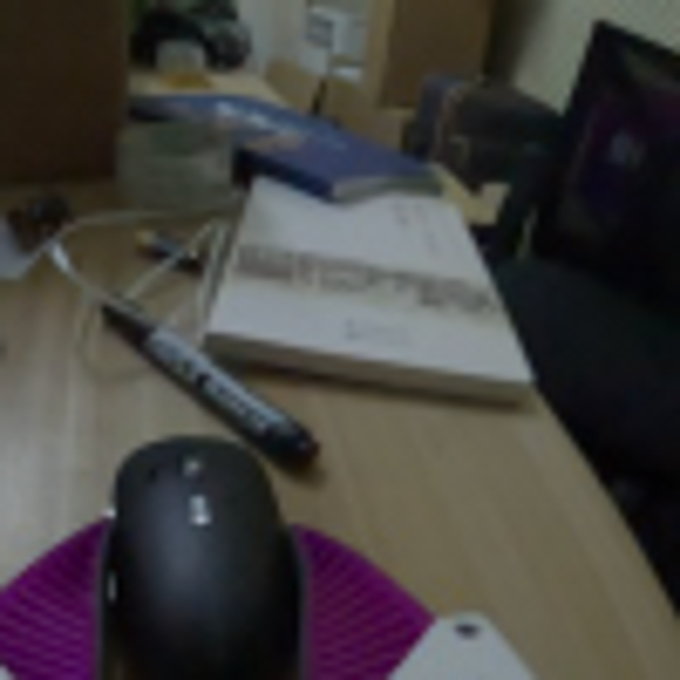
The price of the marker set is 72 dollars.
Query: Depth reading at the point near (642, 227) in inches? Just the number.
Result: 43.2
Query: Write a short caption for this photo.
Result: A cluttered wooden desk holds books, a pen and other items in a dim, blurry view.
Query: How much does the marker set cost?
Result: 72 dollars
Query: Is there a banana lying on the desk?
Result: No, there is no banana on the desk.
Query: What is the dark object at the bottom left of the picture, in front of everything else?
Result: A computer mouse
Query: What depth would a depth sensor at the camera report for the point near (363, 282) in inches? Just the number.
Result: 13.9
